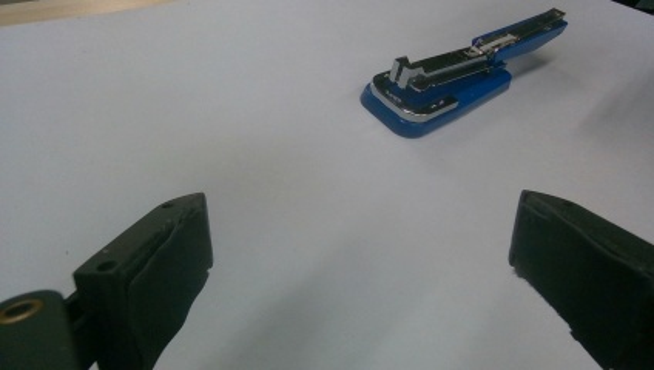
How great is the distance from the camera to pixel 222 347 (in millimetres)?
131

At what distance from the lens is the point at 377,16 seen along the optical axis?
0.345 meters

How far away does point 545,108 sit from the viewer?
0.271 m

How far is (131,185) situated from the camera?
174mm

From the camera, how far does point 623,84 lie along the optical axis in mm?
315

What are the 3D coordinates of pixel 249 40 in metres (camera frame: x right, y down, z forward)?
(-0.065, -0.122, 0.283)

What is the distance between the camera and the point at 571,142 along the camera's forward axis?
9.66 inches

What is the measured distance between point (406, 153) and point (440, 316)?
0.104 metres

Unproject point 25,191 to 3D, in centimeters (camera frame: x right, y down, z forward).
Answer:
(-14.9, 0.4, 16.4)

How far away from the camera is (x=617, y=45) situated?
14.68 inches

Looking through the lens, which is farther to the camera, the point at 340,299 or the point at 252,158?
the point at 252,158

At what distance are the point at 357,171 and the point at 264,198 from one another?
57 millimetres

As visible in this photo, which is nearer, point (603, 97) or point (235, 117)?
point (235, 117)

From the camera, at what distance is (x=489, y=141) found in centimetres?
23.4

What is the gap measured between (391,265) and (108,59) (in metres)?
0.246

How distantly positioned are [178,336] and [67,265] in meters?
0.061

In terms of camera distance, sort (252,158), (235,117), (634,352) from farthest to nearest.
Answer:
(235,117) > (252,158) > (634,352)
